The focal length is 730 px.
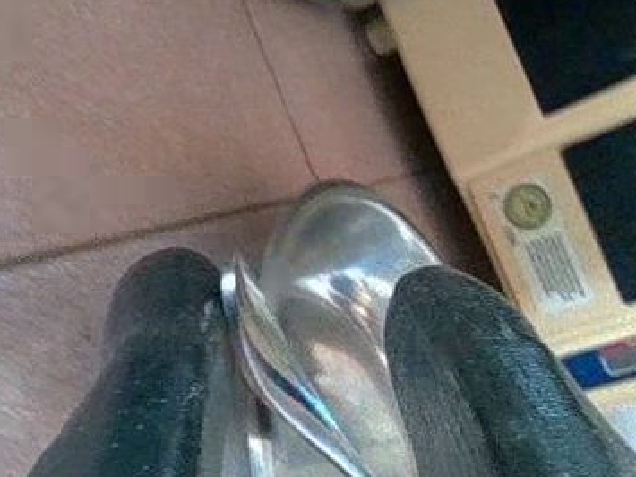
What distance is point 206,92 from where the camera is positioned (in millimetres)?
215

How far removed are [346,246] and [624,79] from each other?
0.16 m

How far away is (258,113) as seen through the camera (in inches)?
9.39

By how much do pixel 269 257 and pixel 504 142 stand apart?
0.17 meters

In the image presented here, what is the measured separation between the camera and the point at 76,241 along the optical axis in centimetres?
14.7

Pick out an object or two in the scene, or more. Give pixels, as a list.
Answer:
- fork [337, 459]

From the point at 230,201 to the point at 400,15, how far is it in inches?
6.50

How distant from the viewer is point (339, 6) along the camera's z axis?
315mm

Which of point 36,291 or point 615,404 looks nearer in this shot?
point 36,291

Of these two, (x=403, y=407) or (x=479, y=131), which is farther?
(x=479, y=131)

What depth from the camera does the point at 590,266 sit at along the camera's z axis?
319mm

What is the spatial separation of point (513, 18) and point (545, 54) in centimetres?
2.0

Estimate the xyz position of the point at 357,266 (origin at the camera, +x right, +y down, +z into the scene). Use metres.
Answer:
(0.011, 0.008, 0.216)

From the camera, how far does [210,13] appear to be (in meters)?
0.23

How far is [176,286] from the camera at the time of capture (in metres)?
0.09

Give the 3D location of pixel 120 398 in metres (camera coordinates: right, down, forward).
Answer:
(-0.018, 0.015, 0.065)

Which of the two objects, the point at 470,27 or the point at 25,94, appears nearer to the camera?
the point at 25,94

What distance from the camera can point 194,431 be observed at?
65 millimetres
